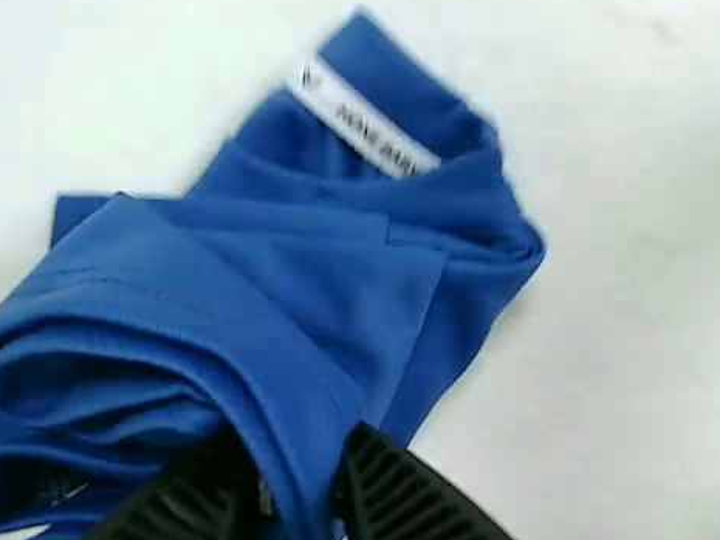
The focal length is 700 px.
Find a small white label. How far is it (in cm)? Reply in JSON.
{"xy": [367, 118], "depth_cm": 19.3}
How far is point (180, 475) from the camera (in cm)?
10.7
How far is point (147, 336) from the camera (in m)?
0.116
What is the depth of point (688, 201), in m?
0.198
